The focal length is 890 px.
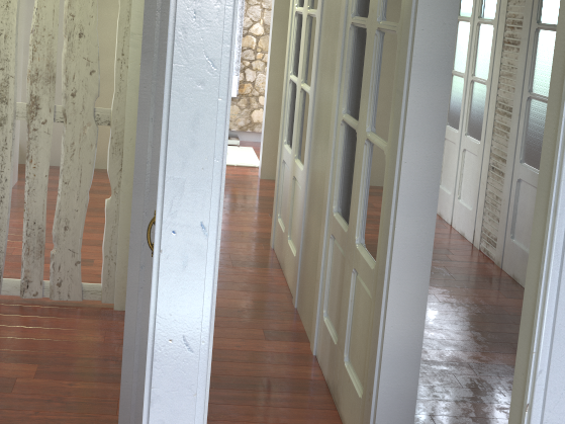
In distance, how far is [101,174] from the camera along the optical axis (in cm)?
792

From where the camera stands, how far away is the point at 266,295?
5.22 metres

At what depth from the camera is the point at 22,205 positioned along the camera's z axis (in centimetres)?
661

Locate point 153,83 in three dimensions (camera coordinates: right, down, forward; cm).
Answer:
(-42, -42, 288)

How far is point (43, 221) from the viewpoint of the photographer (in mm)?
4640

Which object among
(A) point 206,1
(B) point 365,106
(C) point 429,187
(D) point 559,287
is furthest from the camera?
(B) point 365,106

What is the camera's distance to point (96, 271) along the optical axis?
5328 mm

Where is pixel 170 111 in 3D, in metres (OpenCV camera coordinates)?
(-0.22, -0.19, 1.72)

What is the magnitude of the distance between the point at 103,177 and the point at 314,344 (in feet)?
12.7

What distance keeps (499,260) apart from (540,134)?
99 centimetres

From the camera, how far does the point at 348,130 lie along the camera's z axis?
4237mm

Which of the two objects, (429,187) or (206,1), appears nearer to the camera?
(206,1)

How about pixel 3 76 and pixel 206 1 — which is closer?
pixel 206 1

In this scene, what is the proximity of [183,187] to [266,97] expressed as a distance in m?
6.50

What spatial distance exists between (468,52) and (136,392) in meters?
4.68

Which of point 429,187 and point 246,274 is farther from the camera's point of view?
point 246,274

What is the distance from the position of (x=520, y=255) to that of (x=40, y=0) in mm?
3404

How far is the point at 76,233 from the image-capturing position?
4.68 m

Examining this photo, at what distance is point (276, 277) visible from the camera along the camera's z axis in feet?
18.2

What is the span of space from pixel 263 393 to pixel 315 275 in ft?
2.48

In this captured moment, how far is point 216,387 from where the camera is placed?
4.00 metres

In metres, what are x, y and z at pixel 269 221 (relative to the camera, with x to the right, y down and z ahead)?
(-0.10, 0.07, 6.87)

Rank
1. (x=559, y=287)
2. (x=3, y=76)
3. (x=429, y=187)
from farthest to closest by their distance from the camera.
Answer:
(x=3, y=76)
(x=429, y=187)
(x=559, y=287)
